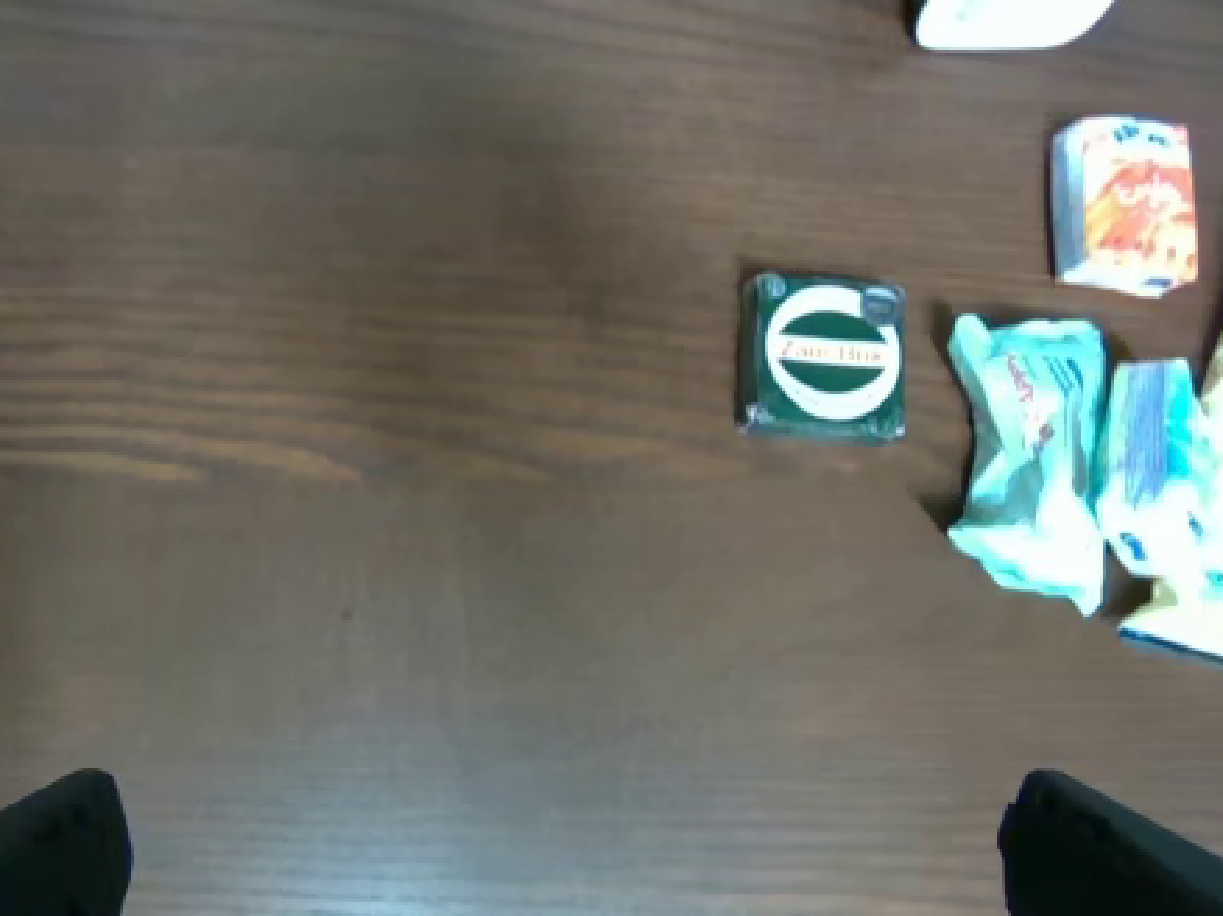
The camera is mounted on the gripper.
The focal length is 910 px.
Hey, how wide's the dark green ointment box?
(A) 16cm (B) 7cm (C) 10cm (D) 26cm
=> B
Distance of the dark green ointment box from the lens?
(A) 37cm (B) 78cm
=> A
